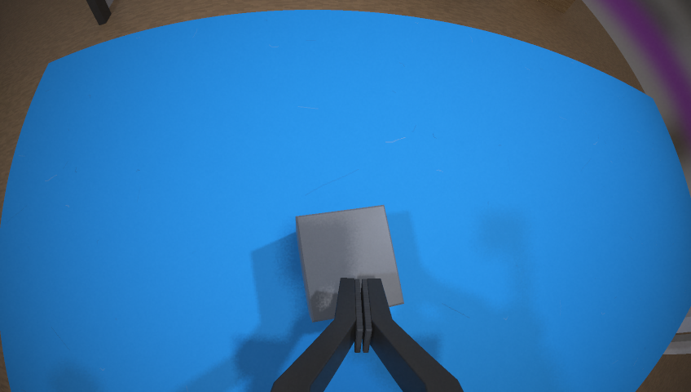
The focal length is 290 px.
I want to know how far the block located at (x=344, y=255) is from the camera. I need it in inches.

It's 5.7 inches away.

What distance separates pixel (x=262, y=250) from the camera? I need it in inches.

Maybe 7.1 inches.

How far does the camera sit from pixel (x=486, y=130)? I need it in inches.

9.6 inches or so.

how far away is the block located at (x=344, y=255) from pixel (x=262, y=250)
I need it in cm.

Just about 6.4 centimetres.

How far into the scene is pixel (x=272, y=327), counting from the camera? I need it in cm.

It's 16.5 centimetres away.

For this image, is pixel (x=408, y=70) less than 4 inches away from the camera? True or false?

false

